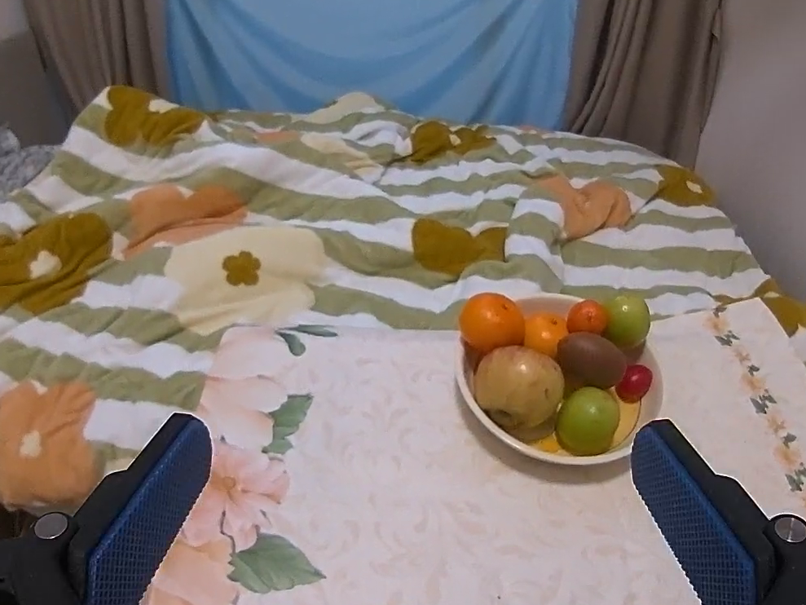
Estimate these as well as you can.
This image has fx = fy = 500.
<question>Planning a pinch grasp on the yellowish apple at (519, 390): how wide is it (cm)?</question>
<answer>about 7.5cm</answer>
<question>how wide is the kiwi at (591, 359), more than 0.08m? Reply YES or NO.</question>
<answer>NO</answer>
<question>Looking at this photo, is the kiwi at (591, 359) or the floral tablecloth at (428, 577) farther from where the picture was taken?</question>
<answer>the kiwi</answer>
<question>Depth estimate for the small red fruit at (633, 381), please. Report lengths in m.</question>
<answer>about 0.432m</answer>
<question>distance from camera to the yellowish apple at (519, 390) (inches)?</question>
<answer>about 14.7in</answer>
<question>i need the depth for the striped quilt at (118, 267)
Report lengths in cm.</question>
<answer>about 83.4cm</answer>
